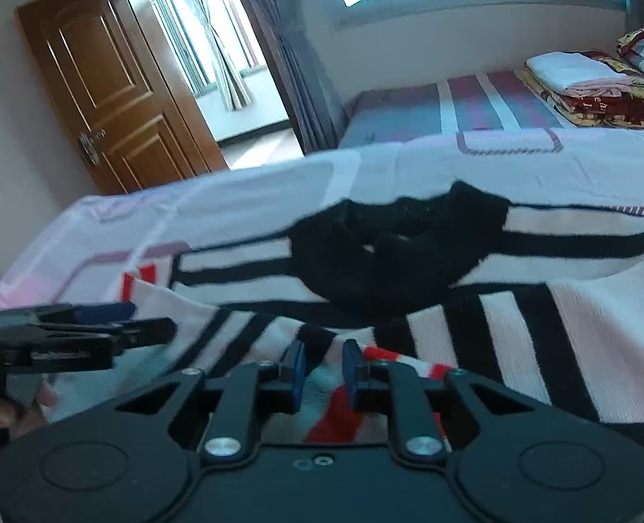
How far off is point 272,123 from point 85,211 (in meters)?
2.92

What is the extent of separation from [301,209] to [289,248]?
0.192ft

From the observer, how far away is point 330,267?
0.763 ft

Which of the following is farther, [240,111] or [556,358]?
[240,111]

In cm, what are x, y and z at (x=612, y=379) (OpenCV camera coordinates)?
(13.4, 5.4, 10.6)

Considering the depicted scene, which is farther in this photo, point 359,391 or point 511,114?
point 511,114

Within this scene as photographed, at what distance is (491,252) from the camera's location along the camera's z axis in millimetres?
194

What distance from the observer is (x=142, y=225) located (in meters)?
0.42

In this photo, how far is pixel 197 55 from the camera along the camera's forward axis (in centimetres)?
296.6

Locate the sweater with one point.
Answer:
[379, 356]

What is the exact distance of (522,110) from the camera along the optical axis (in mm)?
979

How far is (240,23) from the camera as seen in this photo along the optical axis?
275.8cm

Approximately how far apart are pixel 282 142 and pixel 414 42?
174.5cm

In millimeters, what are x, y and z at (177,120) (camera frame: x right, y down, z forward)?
(-929, -906, 1901)

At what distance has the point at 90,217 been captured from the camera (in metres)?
0.53

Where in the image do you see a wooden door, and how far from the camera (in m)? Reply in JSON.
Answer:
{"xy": [104, 95], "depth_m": 1.420}

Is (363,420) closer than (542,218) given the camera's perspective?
Yes

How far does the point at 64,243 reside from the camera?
489 mm

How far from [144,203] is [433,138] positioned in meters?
0.42
